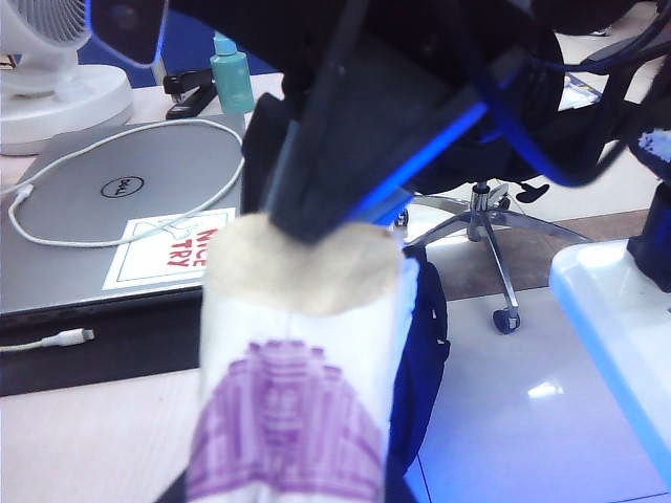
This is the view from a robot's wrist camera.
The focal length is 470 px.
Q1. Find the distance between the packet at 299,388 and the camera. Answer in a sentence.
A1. The camera is 8.1 cm from the packet at 299,388.

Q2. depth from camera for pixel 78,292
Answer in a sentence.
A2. It's about 34.4 cm away.

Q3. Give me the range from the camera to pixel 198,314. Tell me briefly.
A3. Maybe 34.5 cm.

